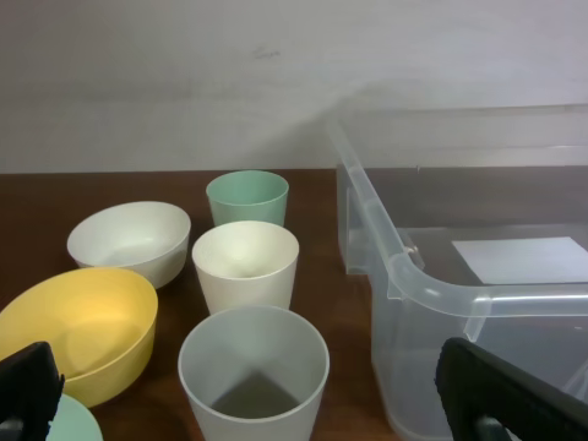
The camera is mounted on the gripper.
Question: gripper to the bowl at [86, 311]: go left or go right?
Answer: left

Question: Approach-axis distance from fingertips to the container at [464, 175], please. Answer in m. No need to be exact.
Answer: 0.32

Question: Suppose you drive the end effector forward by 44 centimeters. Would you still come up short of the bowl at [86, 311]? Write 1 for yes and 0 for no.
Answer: 0

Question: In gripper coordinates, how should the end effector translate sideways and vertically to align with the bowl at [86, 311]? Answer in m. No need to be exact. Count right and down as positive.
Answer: [-0.14, 0.15]

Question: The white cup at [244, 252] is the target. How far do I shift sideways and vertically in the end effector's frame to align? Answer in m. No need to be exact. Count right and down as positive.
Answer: [-0.01, 0.10]

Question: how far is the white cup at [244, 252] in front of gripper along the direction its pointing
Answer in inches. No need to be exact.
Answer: 8

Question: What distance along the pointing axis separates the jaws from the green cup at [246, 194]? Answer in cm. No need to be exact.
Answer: 31

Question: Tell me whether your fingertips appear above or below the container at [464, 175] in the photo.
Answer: below

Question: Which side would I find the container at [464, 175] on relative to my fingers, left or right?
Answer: right

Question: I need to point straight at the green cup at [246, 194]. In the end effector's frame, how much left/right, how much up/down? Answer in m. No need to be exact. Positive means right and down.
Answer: [-0.01, 0.08]

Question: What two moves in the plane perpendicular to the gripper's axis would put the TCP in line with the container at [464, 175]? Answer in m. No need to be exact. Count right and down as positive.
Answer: [0.22, 0.07]

